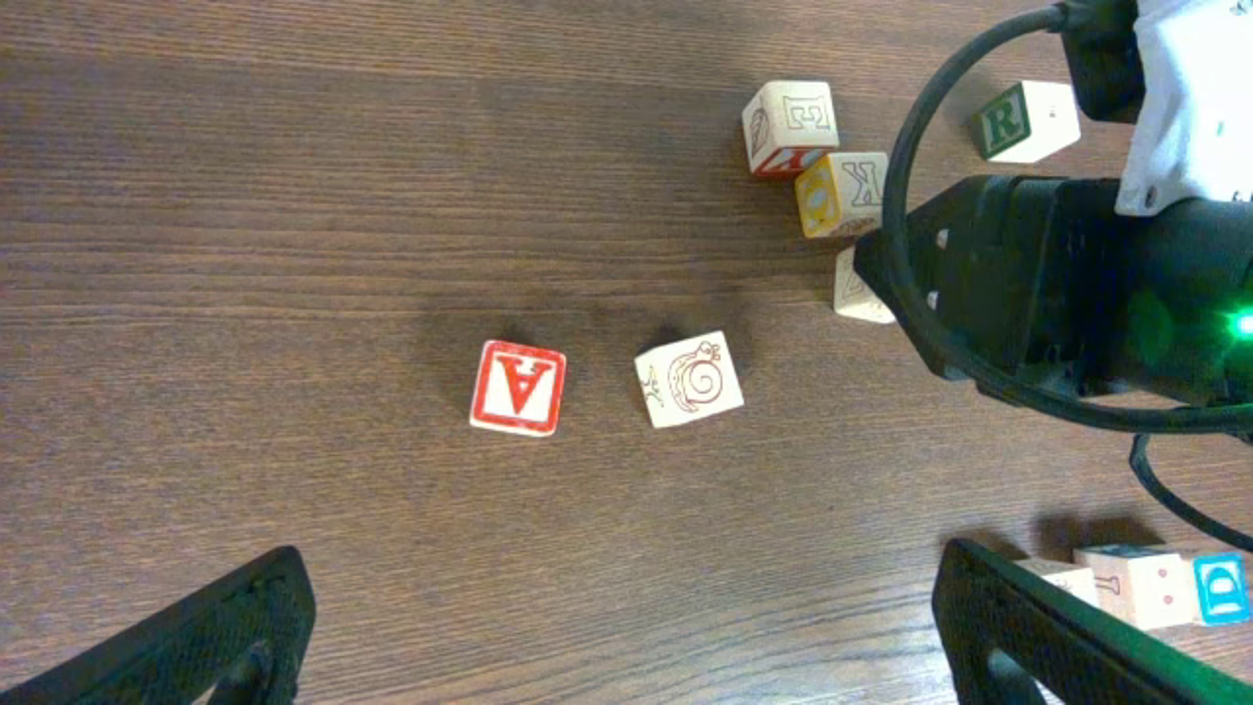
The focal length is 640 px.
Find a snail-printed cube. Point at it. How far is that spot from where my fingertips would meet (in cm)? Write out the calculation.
Where the fingertips would meet: at (620, 579), depth ≈ 9.5 cm
Snail-printed cube: at (690, 382), depth ≈ 24.4 cm
Ahead = object depth - fingertip depth = 24.4 - 9.5 = 14.9 cm
Right of the fingertips ≈ 2.5 cm
Down from the fingertips ≈ -2.3 cm
Distance = √(ahead² + right² + down²) = √(14.9² + 2.5² + (-2.3)²) = 15.3 cm
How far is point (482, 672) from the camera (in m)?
0.238
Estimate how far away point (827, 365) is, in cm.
29.5
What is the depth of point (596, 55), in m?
0.290
